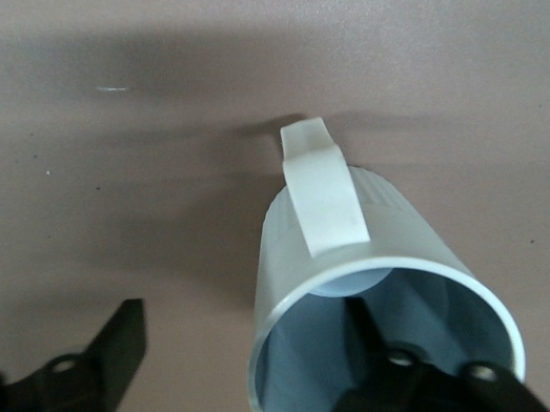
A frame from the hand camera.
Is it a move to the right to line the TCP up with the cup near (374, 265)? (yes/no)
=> Yes
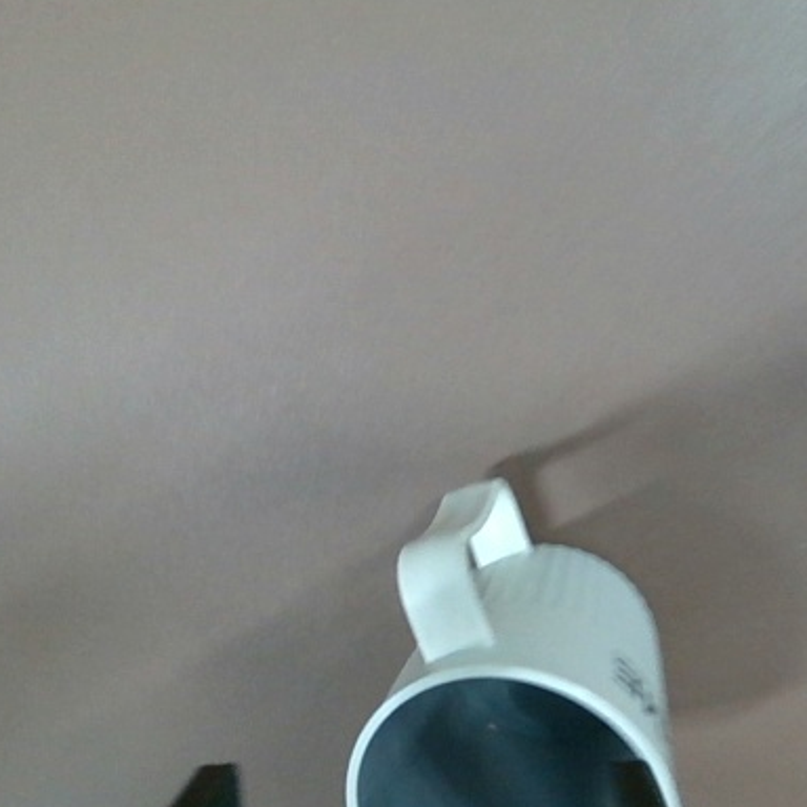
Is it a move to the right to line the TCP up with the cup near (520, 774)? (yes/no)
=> Yes
